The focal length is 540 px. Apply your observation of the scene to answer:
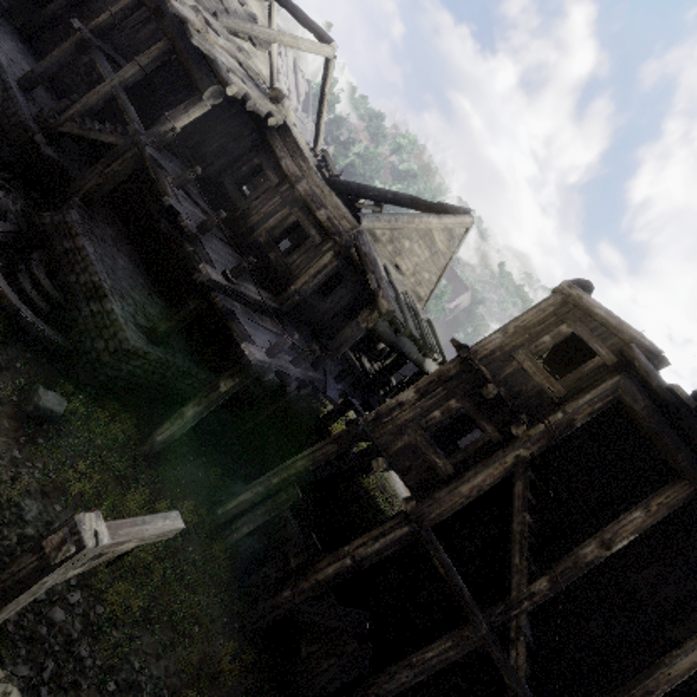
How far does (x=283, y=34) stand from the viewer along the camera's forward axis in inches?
755

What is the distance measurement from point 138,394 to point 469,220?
447 inches

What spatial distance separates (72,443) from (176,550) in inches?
118

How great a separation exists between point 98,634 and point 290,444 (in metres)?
8.83

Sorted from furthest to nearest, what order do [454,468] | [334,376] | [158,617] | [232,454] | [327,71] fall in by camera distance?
[327,71]
[334,376]
[232,454]
[454,468]
[158,617]

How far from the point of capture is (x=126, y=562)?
999cm

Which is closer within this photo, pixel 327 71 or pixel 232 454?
pixel 232 454

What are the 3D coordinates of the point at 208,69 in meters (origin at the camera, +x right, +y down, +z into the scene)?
(-3.67, -7.34, 14.15)

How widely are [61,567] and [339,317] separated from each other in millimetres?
13457

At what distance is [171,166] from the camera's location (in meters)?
14.0

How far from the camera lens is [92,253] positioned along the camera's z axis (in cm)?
1276

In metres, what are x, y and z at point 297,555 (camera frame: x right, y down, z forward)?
(-1.09, 4.46, 11.61)

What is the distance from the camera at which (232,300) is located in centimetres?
1238

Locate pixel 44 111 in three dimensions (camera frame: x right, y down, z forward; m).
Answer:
(-9.28, -7.25, 16.58)

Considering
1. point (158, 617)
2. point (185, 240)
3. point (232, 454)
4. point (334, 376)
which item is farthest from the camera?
point (334, 376)

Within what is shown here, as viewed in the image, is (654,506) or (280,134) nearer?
(654,506)

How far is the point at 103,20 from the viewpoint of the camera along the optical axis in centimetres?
1553

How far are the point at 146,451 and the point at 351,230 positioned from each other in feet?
24.3

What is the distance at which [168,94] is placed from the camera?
1715cm

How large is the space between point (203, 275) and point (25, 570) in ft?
28.0

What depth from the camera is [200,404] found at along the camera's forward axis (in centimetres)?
1166

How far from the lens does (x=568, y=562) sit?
33.4ft

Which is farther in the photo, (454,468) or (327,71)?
(327,71)
